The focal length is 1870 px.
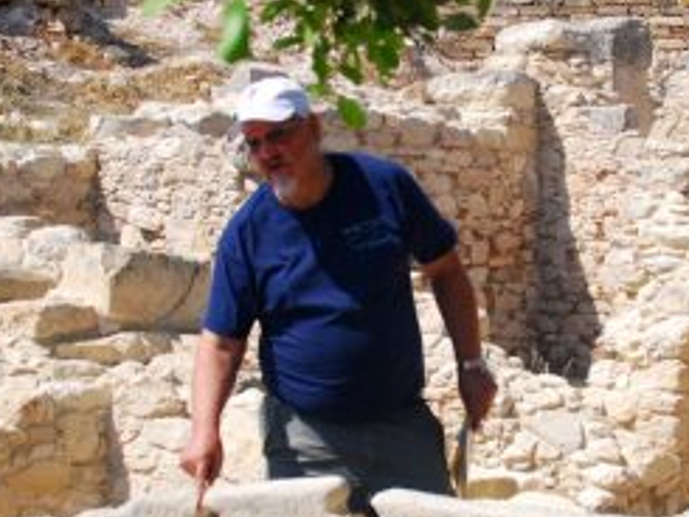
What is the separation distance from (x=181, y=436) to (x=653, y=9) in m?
16.2

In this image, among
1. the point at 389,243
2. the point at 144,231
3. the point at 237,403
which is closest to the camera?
the point at 389,243

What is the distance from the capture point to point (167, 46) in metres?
19.4

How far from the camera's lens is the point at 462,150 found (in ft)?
43.0

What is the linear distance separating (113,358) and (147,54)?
10350 mm

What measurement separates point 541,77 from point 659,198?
2.77 m

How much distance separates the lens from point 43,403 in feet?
28.3

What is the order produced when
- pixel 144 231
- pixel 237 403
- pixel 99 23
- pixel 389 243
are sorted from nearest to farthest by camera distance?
1. pixel 389 243
2. pixel 237 403
3. pixel 144 231
4. pixel 99 23

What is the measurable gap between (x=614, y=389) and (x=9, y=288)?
3223mm

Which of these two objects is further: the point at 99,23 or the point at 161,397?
the point at 99,23

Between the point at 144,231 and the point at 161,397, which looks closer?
the point at 161,397

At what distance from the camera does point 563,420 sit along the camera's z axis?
908 centimetres

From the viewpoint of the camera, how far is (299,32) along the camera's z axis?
363 cm

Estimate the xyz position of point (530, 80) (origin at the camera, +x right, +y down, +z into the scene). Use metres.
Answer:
(1.39, -1.34, 13.95)

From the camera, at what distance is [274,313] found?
17.9 ft

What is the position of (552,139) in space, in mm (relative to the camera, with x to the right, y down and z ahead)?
(1540, -885, 13797)

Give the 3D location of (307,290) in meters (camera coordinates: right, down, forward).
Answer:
(-0.10, 0.09, 5.39)

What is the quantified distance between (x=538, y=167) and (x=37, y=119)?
4361 millimetres

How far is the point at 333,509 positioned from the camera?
491cm

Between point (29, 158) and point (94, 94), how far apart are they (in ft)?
13.9

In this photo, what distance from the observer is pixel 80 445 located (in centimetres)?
873

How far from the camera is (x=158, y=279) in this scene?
929 centimetres
